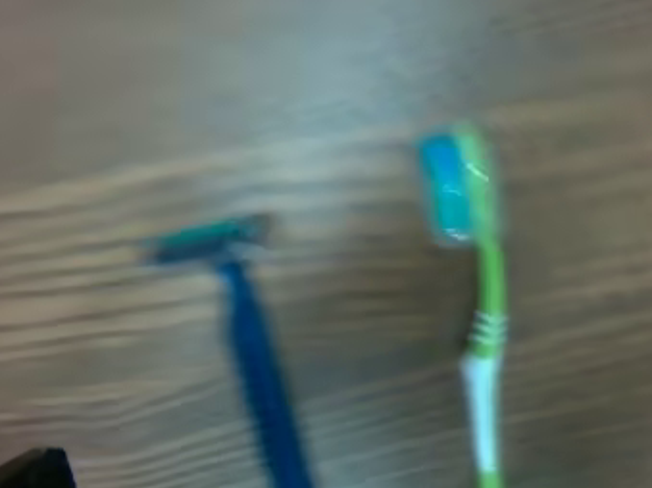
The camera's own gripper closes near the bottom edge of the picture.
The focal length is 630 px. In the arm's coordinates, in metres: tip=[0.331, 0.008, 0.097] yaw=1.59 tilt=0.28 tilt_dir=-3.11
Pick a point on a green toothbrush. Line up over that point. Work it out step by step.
Green toothbrush: pixel (456, 162)
Going straight down, the gripper lands at: (362, 316)
Gap right in the image ≈ 0.029 m
Gap up in the image ≈ 0.049 m
Image right, in the arm's axes = (cos(yaw), sin(yaw)) = (cos(1.59), sin(1.59)) = (-0.019, 1.000)
Image up, in the arm's axes = (-sin(yaw), cos(yaw)) = (-1.000, -0.019)
Move = gap right × image right + gap up × image up = 0.029 × (-0.019, 1.000) + 0.049 × (-1.000, -0.019) = (-0.050, 0.028) m
New position = tip + move = (0.331, 0.008) + (-0.050, 0.028) = (0.281, 0.036) m
Length of the move = √((-0.050)² + 0.028²) = 0.057 m
Lined up before moving (within 0.02 m)? 0.057 ≥ 0.02, so no
